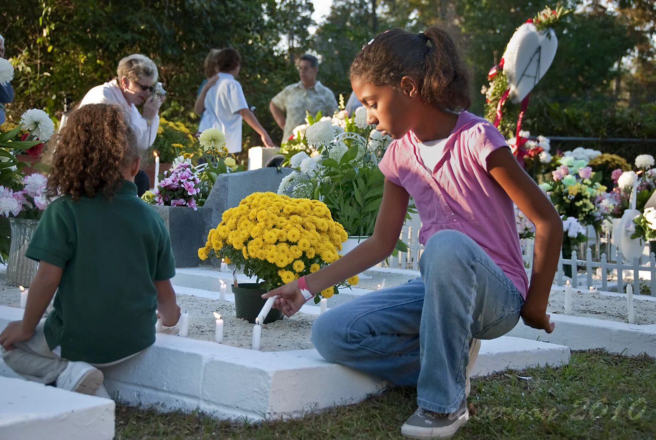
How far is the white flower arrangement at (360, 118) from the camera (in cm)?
551.2
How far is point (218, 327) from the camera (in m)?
2.69
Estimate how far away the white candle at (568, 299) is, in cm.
390.8
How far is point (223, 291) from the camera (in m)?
3.76
